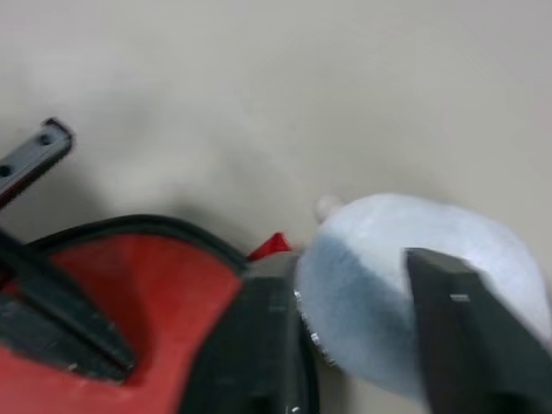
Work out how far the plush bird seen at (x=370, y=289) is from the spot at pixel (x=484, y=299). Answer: around 4.3 cm
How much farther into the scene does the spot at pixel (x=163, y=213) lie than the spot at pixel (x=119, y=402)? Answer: around 5.5 cm
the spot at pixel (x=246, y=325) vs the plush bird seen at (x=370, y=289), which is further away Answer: the plush bird seen at (x=370, y=289)
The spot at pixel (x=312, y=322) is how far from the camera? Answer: around 12.1 cm
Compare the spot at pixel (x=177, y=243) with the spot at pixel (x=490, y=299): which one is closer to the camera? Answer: the spot at pixel (x=490, y=299)
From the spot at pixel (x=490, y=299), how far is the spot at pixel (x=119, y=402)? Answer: around 14.6 cm
